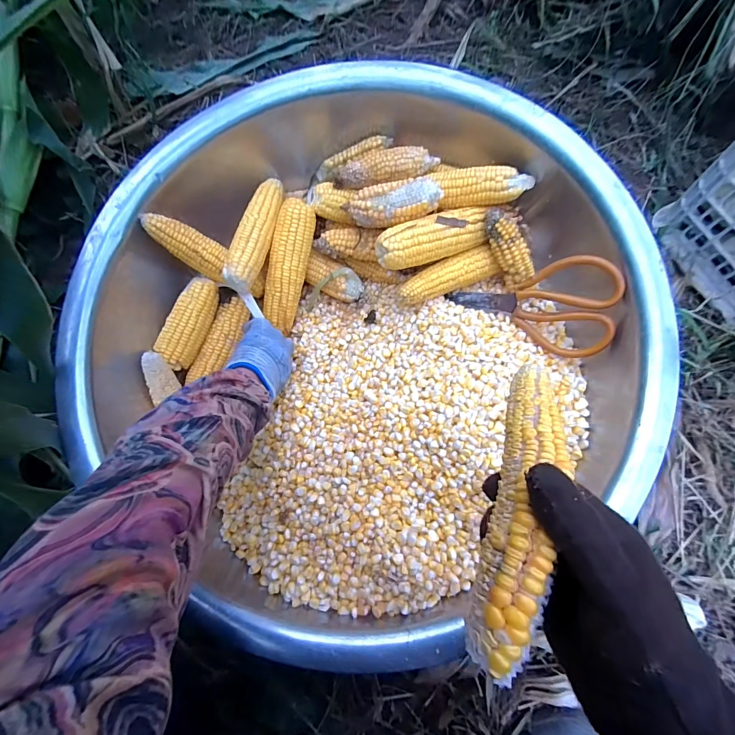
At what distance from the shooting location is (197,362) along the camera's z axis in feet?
1.70

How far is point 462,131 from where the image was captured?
1.695 ft

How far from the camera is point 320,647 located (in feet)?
1.12

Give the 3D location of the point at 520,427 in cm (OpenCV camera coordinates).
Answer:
(8.7, 3.4, 20.9)

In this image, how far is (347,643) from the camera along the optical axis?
1.114ft

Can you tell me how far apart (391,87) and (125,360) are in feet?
1.59

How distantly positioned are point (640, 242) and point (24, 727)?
1.777ft

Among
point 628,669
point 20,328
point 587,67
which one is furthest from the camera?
point 587,67

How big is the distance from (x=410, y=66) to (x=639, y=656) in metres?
0.57

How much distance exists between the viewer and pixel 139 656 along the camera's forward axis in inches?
6.36

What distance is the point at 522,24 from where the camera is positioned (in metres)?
0.70

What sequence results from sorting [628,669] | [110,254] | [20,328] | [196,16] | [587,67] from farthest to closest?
[196,16] > [587,67] > [110,254] > [20,328] > [628,669]

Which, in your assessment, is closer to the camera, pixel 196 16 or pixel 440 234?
pixel 440 234

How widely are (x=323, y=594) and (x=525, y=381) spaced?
30.7cm

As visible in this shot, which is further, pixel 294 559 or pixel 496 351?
pixel 496 351

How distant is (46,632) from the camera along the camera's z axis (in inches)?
5.69

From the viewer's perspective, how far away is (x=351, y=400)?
44.6 cm

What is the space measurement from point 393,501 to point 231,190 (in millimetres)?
474

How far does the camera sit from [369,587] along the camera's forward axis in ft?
1.23

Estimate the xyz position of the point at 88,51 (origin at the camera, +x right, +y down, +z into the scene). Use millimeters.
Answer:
(-447, -505, 588)

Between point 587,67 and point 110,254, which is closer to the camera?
point 110,254

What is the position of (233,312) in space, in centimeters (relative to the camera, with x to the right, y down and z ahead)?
(-18.9, -7.7, 52.1)

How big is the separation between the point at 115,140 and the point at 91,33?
0.15 m
